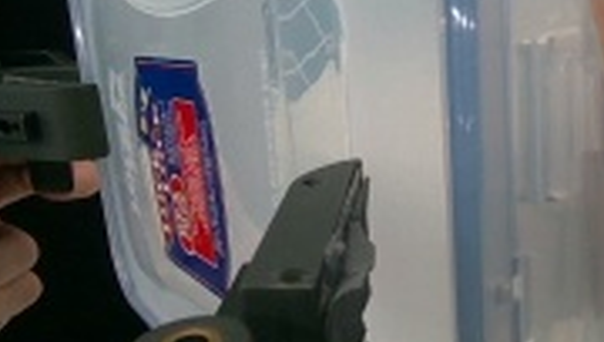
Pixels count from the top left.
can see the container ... yes
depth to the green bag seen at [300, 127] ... not in this picture
